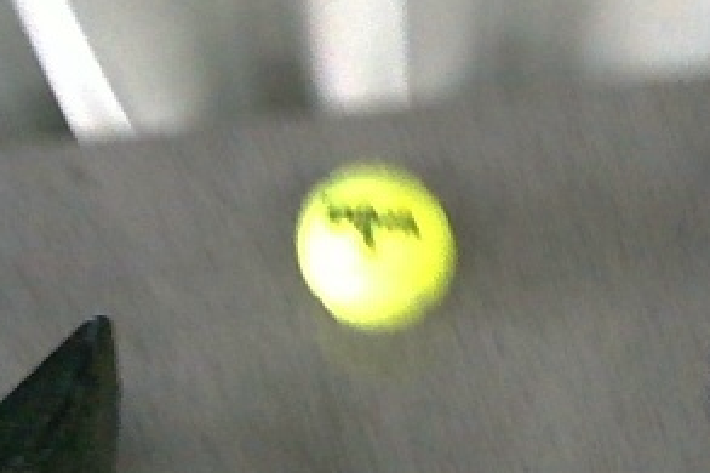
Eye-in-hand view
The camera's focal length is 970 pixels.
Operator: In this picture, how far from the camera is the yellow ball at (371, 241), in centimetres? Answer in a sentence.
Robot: The range from the camera to the yellow ball at (371, 241) is 42.4 cm.
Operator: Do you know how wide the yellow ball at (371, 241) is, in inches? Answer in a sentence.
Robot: The physical width of the yellow ball at (371, 241) comes out to 2.8 in.
